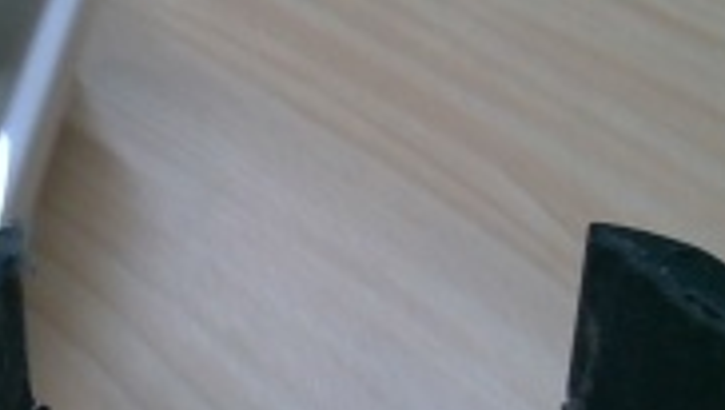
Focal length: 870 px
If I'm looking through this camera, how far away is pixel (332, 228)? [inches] 9.4 inches
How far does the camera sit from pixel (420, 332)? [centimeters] 22.3 centimeters
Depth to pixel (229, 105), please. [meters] 0.261 meters
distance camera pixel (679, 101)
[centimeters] 29.2 centimeters
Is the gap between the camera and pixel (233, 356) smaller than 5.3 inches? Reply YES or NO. NO
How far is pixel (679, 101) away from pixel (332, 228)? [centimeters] 12.5 centimeters
